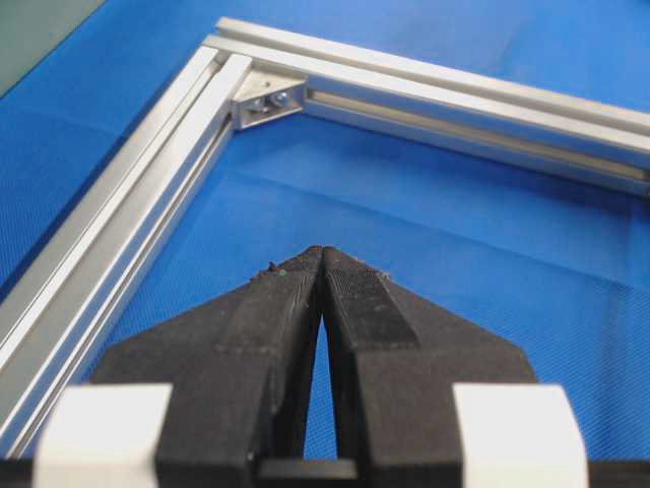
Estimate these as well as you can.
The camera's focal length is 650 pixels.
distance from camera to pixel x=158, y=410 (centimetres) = 6
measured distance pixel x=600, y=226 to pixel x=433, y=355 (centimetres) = 27
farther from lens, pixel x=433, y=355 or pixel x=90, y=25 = pixel x=90, y=25
